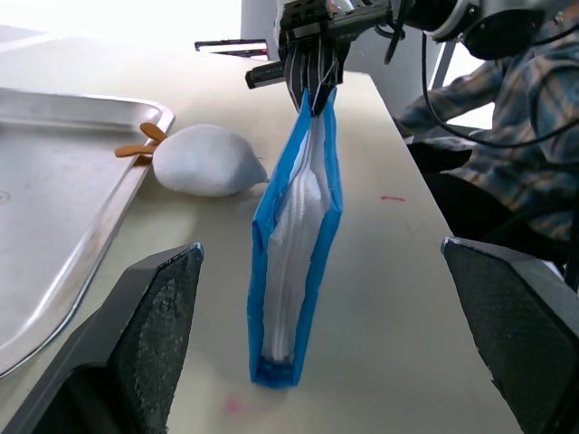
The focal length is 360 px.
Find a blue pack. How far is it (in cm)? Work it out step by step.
Location: (296, 221)
Edges: (252, 226), (330, 245)
Size in pixels = √((330 − 252)² + (245 − 226)²) = 80 px
Physical size ≈ 3.1 cm
Depth = focal length × physical size / size in pixels = 360 × 3.1 / 80 = 13.9 cm
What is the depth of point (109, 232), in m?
0.199
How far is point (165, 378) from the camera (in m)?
0.073
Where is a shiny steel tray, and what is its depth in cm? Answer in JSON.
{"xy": [67, 192], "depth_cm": 24.9}
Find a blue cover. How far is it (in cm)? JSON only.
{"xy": [270, 374], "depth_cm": 14.4}
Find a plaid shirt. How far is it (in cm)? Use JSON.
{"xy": [531, 86], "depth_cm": 73.4}
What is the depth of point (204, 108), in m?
0.415
